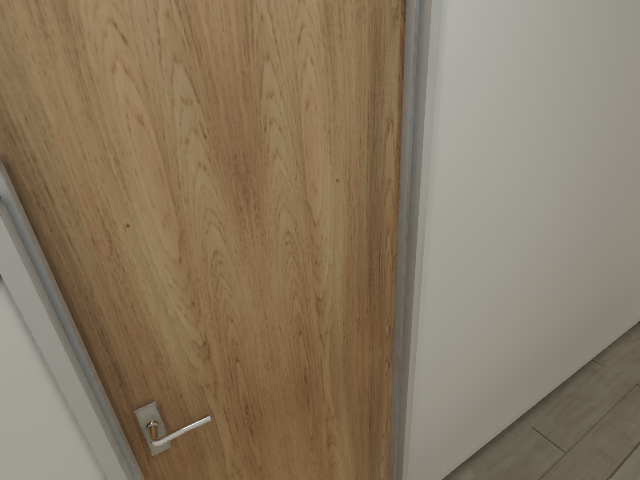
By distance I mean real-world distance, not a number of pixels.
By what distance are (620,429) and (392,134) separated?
203.0cm

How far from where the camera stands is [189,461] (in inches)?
33.47

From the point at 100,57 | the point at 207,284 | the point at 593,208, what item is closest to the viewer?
the point at 100,57

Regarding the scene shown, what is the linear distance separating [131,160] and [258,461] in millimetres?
885

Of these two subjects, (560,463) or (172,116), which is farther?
(560,463)

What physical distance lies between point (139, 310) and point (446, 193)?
78.5 cm

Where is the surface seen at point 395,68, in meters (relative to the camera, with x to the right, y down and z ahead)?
(0.172, -0.391, 0.773)

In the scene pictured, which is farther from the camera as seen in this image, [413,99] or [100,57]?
[413,99]

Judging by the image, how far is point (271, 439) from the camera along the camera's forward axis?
3.202ft

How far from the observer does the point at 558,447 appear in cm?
166.3

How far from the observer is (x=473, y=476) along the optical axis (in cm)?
156.7

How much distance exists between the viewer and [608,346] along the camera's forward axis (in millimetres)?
2241

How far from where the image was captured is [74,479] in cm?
64.8

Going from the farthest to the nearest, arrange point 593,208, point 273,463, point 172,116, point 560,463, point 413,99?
point 560,463 > point 593,208 > point 273,463 > point 413,99 > point 172,116

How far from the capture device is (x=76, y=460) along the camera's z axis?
2.090 feet

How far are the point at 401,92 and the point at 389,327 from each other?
688 mm

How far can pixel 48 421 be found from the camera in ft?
1.928

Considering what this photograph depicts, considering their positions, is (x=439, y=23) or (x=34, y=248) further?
(x=439, y=23)

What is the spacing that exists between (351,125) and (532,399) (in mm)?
1887

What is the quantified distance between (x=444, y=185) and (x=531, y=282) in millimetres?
756

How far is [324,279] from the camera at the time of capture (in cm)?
87.6

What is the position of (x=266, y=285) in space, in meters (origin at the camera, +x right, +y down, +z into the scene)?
(-0.125, 0.106, 0.792)

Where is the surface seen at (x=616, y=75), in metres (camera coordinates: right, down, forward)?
(1.014, -0.563, 1.160)
